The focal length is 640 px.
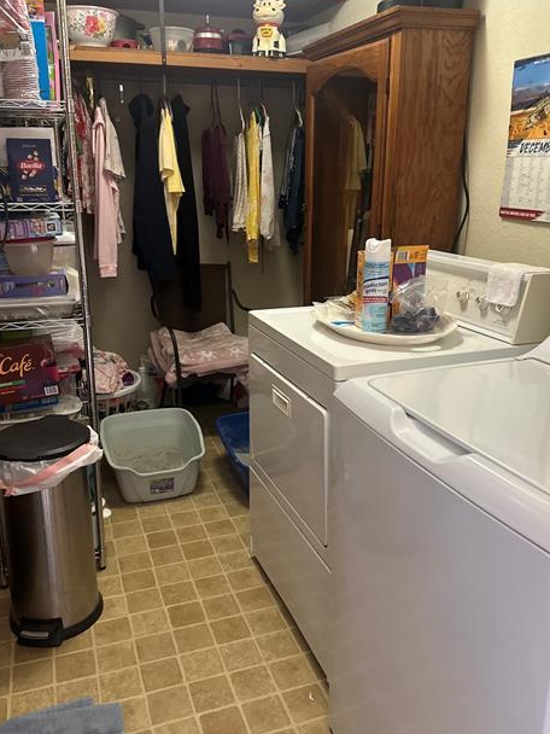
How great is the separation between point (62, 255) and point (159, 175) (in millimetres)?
876

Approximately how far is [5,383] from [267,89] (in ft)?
7.60

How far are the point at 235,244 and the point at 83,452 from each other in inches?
81.8

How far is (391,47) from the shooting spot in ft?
6.98

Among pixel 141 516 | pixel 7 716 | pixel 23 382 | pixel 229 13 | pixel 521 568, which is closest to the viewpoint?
pixel 521 568

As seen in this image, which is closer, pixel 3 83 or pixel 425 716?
pixel 425 716

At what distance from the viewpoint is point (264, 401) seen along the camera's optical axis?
6.66ft

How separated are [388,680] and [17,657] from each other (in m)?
1.21

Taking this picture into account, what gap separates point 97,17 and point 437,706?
9.43 ft

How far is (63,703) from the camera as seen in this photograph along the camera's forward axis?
1.75 meters

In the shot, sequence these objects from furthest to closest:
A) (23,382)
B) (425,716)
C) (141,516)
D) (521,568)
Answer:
(141,516), (23,382), (425,716), (521,568)

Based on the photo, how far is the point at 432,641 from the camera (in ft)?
3.60

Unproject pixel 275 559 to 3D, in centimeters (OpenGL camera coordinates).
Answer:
(0, -63, -212)

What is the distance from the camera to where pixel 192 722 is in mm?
1704

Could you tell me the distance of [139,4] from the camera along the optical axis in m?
3.17

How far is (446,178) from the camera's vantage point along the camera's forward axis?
2251 mm

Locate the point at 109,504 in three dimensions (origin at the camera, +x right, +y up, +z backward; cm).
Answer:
(-71, -59, -277)

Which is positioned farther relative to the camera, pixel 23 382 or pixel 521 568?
pixel 23 382

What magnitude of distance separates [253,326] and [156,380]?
63.5 inches

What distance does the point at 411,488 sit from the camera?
112cm

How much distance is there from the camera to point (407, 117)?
85.0 inches

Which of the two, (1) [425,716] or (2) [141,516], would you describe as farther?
(2) [141,516]

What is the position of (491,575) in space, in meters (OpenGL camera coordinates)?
(0.31, -0.30, -0.93)
